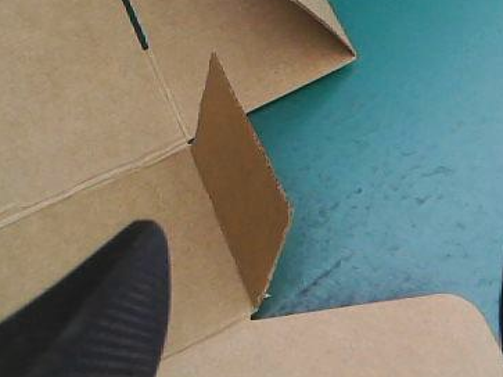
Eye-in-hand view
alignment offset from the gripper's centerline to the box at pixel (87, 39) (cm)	left 14.1, then down 3.9
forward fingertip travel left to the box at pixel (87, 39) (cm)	27.9
